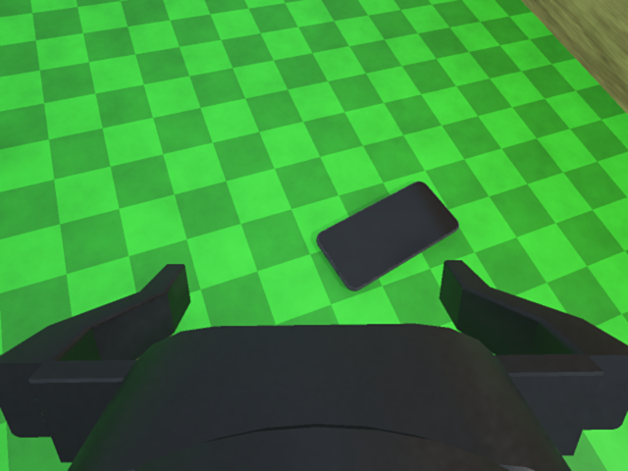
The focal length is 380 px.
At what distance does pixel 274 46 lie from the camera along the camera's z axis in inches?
21.15

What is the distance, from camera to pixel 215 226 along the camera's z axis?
1.329 ft

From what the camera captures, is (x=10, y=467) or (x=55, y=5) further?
(x=55, y=5)

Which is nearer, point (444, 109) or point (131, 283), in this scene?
point (131, 283)

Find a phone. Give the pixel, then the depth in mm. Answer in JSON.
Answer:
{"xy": [386, 235], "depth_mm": 410}

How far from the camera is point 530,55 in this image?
22.90 inches

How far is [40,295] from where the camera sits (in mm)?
356

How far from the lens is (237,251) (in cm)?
39.4

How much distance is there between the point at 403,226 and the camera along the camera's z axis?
0.417 meters

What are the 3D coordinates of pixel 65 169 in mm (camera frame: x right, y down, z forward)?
(-271, -72, 419)

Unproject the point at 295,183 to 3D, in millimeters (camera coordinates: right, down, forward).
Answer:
(-21, -59, 438)

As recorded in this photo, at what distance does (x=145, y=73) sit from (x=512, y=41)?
21.22 inches

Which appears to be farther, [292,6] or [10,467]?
[292,6]

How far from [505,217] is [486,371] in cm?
43.3

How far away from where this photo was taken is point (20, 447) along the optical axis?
0.994 ft

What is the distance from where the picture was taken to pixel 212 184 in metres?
0.427

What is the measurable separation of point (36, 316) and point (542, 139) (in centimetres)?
60.6

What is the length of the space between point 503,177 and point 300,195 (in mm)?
252
